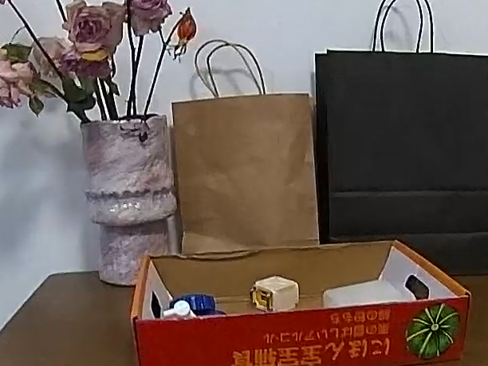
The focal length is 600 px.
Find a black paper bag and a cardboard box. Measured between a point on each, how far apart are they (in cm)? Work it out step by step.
Black paper bag: at (403, 122), depth: about 78.5 cm
Cardboard box: at (248, 342), depth: about 54.3 cm
Difference across the image: about 35.8 cm
Depth difference = 78.5 - 54.3 = 24.2 cm
Distance = sqrt(difference across the image^2 + depth difference^2) = sqrt(35.8^2 + 24.2^2) = 43.2 cm
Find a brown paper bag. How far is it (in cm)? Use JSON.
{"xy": [243, 151], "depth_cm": 84.8}
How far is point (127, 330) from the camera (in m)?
0.692
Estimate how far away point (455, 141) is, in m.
0.785
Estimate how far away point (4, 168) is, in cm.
92.4
